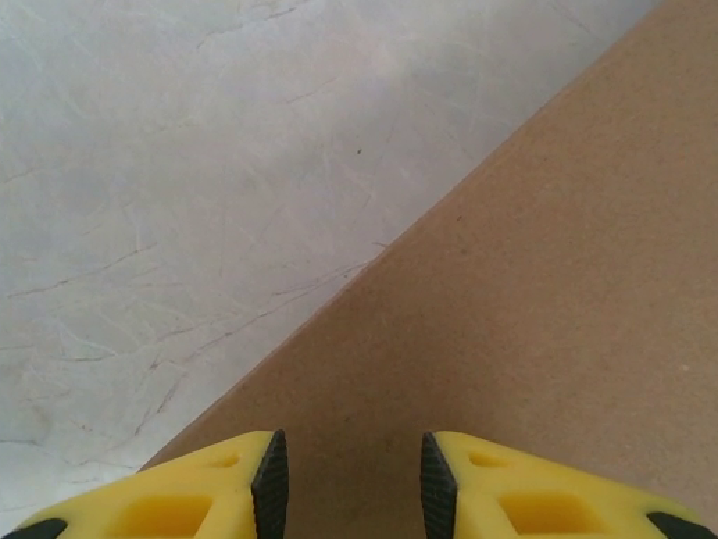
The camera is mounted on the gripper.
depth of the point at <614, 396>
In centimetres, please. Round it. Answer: 11 cm
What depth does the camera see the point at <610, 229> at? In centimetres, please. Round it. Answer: 11 cm
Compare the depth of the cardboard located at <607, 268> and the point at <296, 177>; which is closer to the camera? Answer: the cardboard located at <607, 268>
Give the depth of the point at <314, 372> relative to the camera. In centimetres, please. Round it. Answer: 11 cm
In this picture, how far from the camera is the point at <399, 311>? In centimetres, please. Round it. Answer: 11 cm
